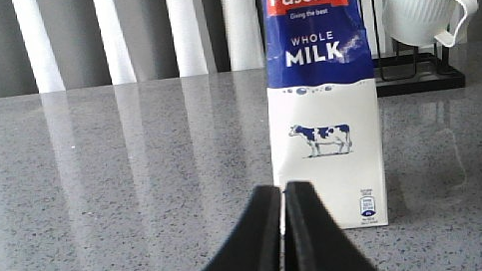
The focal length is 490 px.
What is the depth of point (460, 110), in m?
0.52
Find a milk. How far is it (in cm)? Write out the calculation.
Position in the image: (321, 74)
Opposite edges: (266, 82), (374, 73)
Size in the image = √((374 − 266)² + (82 − 73)²) = 108 px
Real size ≈ 6.6 cm
Distance = focal length × real size / size in the image = 490 × 6.6 / 108 = 29.9 cm
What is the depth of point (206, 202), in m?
0.39
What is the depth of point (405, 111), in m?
0.53
